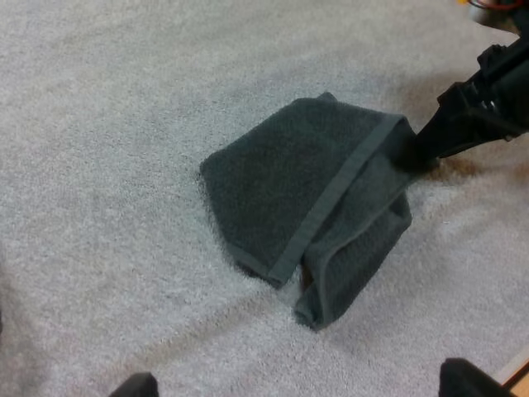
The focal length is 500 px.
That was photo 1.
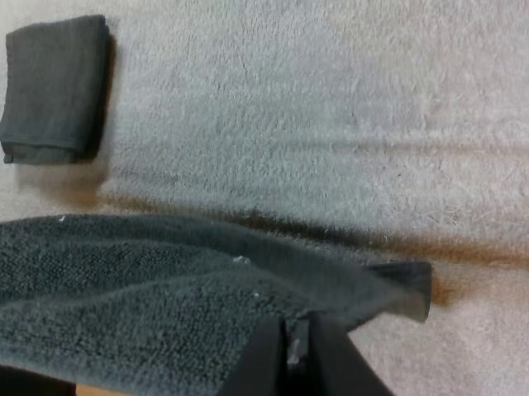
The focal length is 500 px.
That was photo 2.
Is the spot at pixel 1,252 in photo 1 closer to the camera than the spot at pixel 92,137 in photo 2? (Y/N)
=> Y
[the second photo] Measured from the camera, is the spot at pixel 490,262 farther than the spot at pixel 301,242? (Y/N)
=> N
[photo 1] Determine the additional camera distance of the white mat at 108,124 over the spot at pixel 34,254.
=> 70 mm
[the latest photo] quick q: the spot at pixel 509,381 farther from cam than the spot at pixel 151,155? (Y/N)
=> N
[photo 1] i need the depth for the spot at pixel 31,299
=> 336 mm
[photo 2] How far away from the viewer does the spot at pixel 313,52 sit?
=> 421 mm
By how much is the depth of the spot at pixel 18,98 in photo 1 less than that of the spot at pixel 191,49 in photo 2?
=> 78 mm
